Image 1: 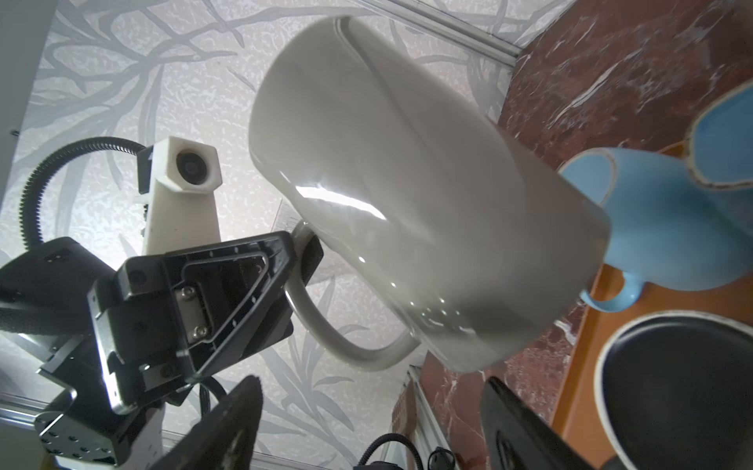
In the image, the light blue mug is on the right.
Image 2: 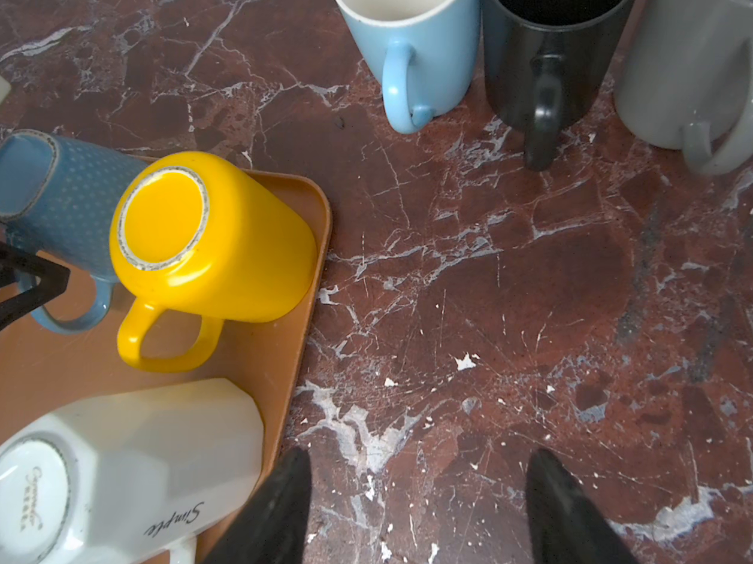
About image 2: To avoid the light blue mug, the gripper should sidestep right.
